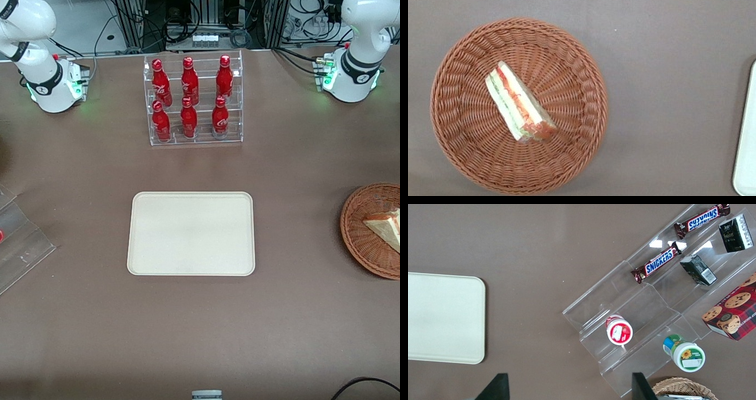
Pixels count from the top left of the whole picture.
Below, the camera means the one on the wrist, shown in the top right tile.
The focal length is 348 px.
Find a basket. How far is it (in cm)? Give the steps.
Position in the image: (473, 129)
Edge pixels: (456, 43), (582, 169)
Apparent size = sqrt((582 - 456)**2 + (169 - 43)**2) = 178 px
Physical size ~ 29.1 cm
Distance from the camera = focal length * physical size / apparent size = 348 * 29.1 / 178 = 56.9 cm
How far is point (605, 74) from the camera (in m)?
0.612
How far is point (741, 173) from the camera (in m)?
0.628
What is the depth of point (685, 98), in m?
0.615
